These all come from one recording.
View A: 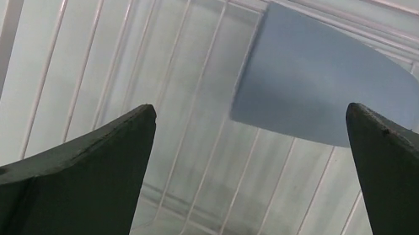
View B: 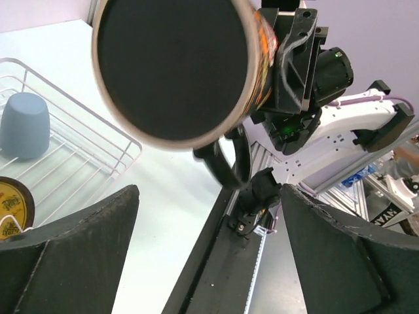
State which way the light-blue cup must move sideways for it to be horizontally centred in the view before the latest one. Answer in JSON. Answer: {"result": "left"}
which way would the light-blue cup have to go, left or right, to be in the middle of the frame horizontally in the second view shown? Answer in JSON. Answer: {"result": "right"}
